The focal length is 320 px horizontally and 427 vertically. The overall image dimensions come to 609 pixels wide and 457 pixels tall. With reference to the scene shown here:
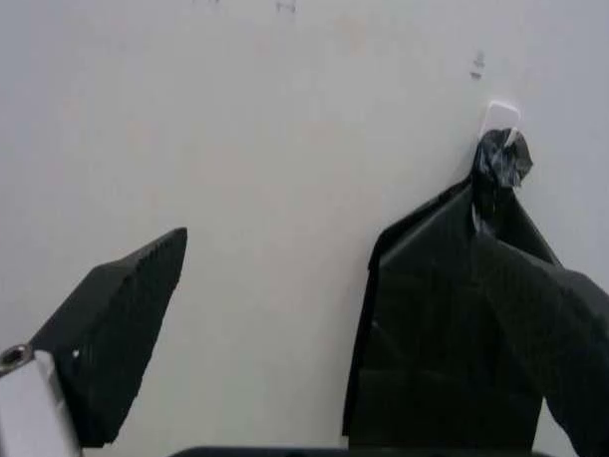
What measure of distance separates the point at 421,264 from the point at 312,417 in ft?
0.867

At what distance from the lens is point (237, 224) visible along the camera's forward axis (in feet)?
1.603

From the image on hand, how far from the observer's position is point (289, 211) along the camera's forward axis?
1.607 feet

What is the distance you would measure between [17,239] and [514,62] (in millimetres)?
766

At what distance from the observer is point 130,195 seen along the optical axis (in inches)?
18.69

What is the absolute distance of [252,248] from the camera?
1.627 feet

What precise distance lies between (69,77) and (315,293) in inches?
16.77

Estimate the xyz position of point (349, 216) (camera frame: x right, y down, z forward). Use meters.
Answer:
(0.069, -0.014, 0.495)

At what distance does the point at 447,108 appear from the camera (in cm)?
47.7

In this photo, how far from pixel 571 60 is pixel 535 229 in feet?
0.623

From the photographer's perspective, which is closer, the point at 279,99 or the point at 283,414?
the point at 279,99

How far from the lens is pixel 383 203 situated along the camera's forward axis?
1.622 ft

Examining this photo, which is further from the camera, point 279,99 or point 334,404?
point 334,404

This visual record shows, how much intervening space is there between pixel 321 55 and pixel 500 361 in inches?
17.37

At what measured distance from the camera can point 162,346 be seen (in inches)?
20.13

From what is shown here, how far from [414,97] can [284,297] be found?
0.978 feet

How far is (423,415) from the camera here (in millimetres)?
511

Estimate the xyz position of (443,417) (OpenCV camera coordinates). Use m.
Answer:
(0.221, 0.226, 0.511)

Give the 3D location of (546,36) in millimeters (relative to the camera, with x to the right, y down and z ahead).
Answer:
(348, -207, 467)

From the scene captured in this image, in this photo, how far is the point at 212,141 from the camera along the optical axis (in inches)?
18.46

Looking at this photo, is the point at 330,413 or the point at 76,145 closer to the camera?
the point at 76,145
